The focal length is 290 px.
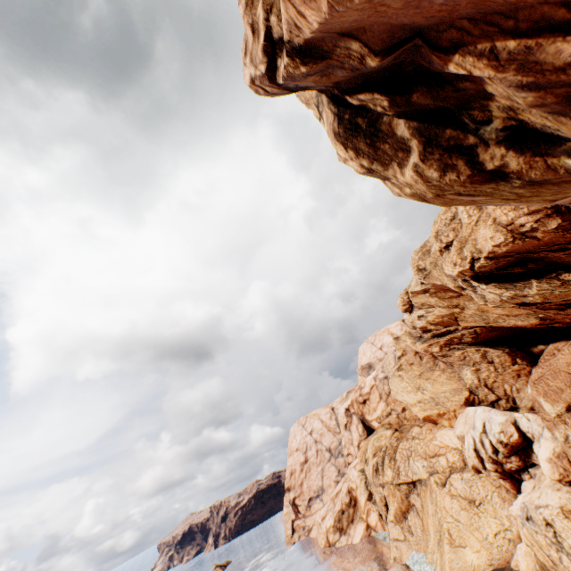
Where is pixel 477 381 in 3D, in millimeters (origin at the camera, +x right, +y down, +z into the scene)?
(26916, 13427, 39969)

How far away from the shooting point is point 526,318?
2984 cm

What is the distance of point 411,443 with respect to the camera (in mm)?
49938

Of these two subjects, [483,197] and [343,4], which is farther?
[483,197]

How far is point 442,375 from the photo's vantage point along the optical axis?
45.9 metres

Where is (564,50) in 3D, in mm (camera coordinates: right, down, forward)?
(3414, -2879, 3496)

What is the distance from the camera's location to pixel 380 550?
49188mm

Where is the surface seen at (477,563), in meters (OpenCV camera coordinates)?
(22.29, 32.21, 33.09)

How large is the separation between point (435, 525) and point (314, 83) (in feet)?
176

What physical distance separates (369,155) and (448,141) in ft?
6.91

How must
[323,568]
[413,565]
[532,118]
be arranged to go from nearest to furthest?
1. [532,118]
2. [413,565]
3. [323,568]

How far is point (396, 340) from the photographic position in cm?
5303

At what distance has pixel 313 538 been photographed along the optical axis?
72.2 metres

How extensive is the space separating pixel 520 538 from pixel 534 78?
157 ft

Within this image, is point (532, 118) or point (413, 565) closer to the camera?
point (532, 118)

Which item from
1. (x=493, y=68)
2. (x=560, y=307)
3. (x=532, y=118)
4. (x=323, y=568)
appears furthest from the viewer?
(x=323, y=568)

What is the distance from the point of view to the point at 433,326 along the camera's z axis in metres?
40.7

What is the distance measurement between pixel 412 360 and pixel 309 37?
177ft

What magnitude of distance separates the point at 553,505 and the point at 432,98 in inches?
1477

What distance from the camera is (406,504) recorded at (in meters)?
45.8

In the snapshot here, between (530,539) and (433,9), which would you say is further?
(530,539)

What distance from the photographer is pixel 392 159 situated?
25.9ft

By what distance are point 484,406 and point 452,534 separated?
55.1ft
